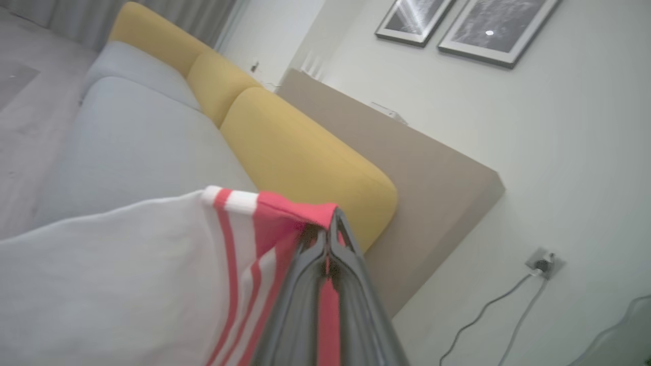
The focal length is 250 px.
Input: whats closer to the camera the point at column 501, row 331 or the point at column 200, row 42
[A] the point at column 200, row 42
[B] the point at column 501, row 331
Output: [B]
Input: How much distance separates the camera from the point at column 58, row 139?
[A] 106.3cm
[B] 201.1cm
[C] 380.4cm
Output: [A]
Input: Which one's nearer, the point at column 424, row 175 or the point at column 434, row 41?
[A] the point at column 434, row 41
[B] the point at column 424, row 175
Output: [B]
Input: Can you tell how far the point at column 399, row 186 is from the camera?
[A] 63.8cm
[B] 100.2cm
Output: [B]
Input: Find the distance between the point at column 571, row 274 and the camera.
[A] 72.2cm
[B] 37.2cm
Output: [A]
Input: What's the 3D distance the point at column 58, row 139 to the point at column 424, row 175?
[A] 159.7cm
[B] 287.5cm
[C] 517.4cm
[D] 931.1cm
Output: [A]
